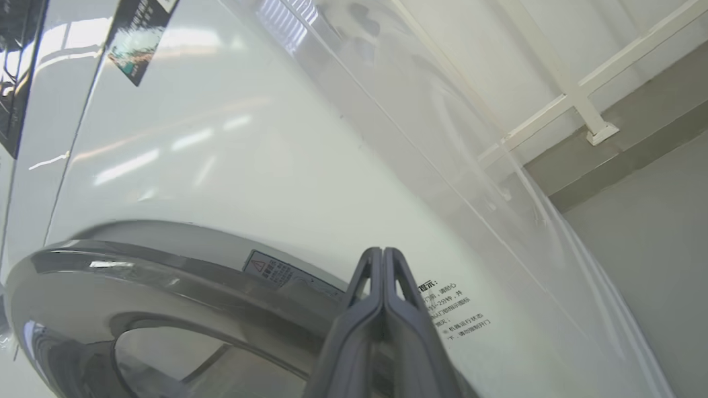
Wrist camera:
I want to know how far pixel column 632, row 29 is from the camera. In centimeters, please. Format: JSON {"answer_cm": 74.1}
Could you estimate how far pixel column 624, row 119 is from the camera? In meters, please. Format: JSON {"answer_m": 0.835}
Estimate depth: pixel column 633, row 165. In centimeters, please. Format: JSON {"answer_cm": 77.0}
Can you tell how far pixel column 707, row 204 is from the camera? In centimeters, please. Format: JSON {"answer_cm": 59.6}
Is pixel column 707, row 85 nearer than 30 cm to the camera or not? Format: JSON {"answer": false}
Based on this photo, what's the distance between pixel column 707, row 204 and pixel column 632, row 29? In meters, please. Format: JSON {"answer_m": 0.443}
